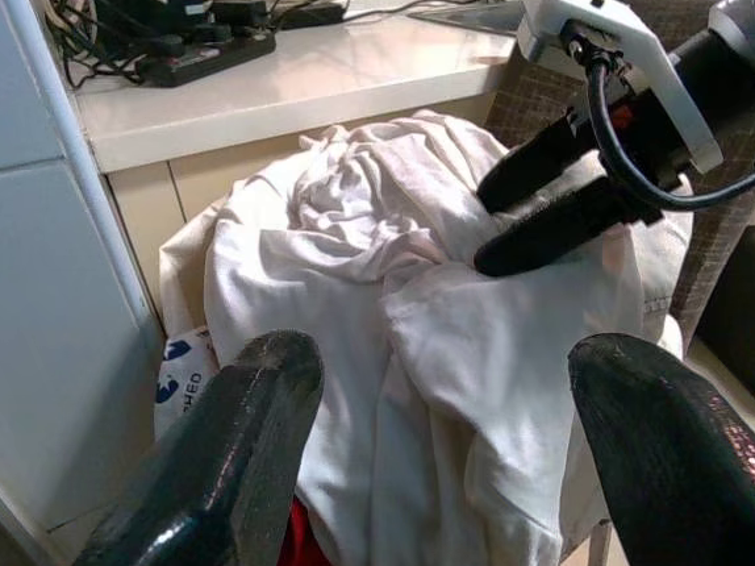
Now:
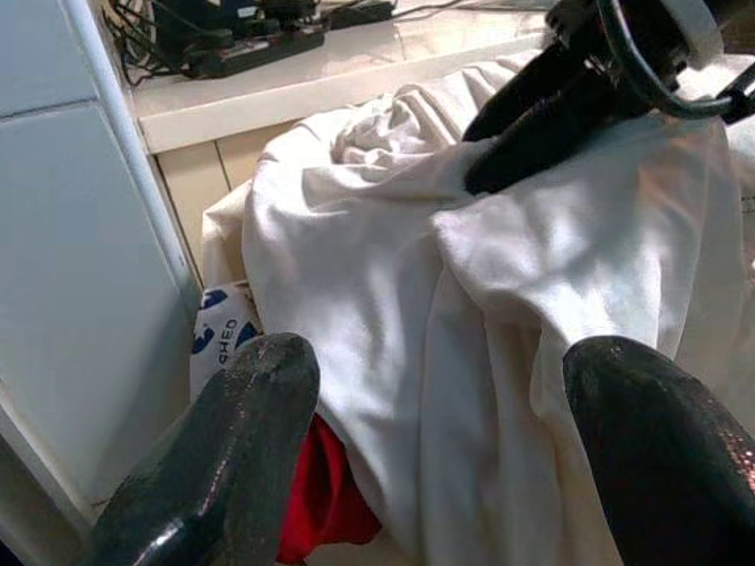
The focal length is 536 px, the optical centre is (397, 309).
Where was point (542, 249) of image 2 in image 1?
[482, 362]
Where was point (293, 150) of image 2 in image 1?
[253, 209]
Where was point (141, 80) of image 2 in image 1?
[83, 81]
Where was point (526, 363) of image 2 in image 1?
[463, 451]
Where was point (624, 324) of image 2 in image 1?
[543, 422]
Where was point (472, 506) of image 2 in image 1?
[414, 561]
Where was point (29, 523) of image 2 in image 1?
out of view
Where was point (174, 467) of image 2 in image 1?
on the gripper
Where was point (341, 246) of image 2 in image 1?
[300, 319]
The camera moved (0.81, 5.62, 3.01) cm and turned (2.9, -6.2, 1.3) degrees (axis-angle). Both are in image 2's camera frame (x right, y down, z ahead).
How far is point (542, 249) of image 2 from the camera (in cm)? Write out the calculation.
Same point in image 1: (482, 362)
Lens distortion: small
Without the rotation = (482, 362) rotated by (-2.9, 6.2, -1.3) degrees = (545, 388)
Parallax in y = 388 - 249 = 139 px
Pixels from centre = 388 - 309 = 79 px
Depth = (focal length · move down - pixels from centre · move ahead) / parallax = (536 · 5.62 - 79 · 3.01) / 139 = (3012.32 - 237.79) / 139 = 2774.53 / 139 = 20.0 cm
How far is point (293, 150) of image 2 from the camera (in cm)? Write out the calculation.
Same point in image 1: (253, 209)
Lens distortion: small
Without the rotation = (253, 209) rotated by (-2.9, 6.2, -1.3) degrees = (313, 241)
Parallax in y = 241 - 150 = 91 px
Pixels from centre = 241 - 309 = -68 px
Depth = (focal length · move down - pixels from centre · move ahead) / parallax = (536 · 5.62 - (-68) · 3.01) / 91 = (3012.32 - (-204.68)) / 91 = 3217 / 91 = 35.4 cm
